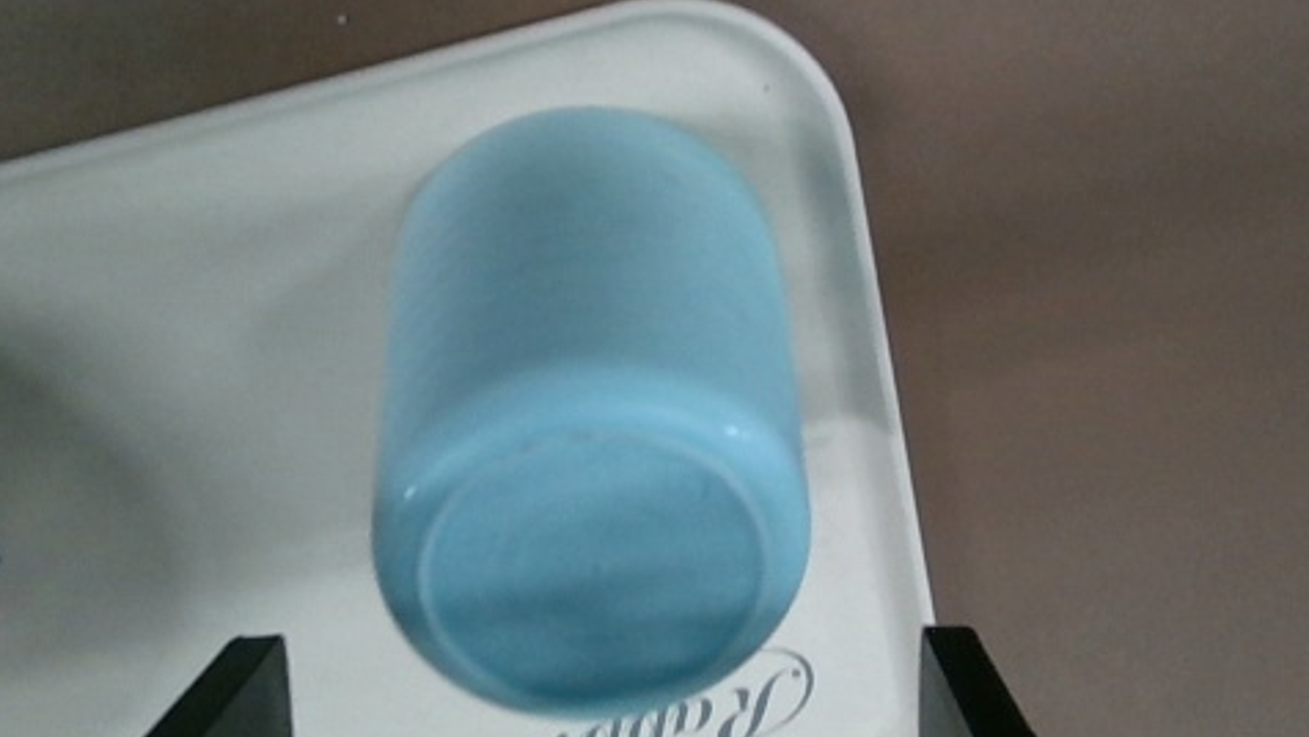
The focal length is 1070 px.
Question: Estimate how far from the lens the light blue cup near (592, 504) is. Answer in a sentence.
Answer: The light blue cup near (592, 504) sits about 13.0 centimeters away.

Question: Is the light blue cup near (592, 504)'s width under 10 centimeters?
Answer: Yes

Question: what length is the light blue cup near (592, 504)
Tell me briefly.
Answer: Roughly 10.1 centimeters.

